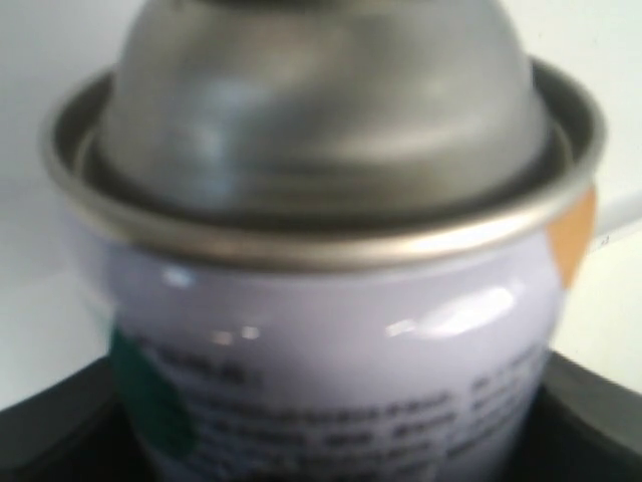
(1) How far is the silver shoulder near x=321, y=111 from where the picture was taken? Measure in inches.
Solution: Looks like 7 in.
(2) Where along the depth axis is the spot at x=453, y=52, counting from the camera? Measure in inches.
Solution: Estimated at 8 in.
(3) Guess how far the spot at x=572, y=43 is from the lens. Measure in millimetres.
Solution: I'd estimate 245 mm.
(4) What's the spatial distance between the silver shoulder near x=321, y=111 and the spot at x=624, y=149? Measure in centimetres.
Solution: 20 cm or so.
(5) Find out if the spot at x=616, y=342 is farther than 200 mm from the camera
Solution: Yes.
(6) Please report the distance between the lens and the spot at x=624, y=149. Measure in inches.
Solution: I'd estimate 11 in.
